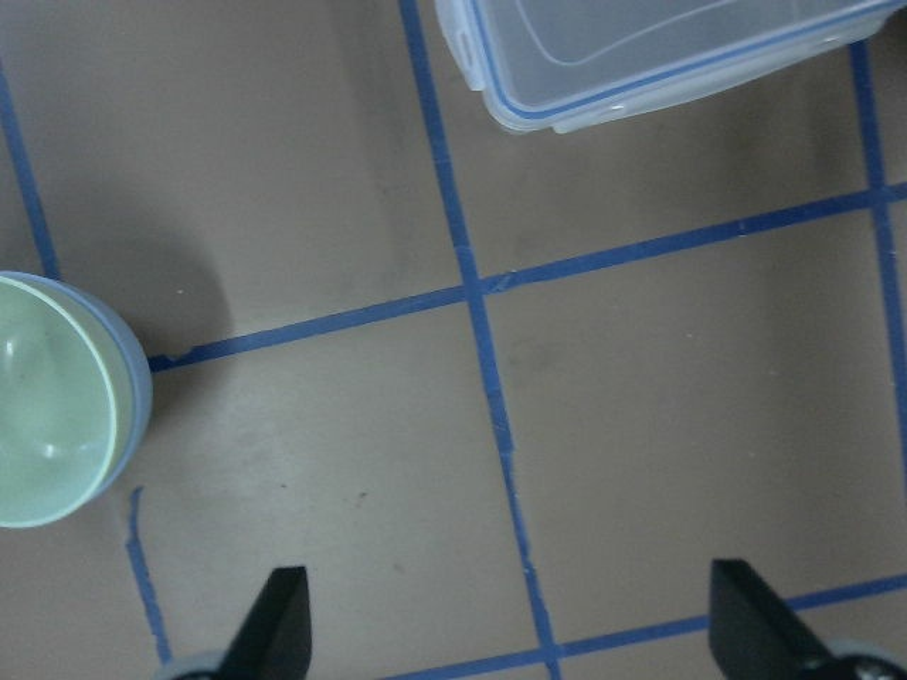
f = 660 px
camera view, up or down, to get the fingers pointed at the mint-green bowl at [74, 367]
up
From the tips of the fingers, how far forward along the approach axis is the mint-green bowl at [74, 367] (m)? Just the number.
0.240
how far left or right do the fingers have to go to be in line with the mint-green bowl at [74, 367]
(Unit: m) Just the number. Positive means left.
0.244
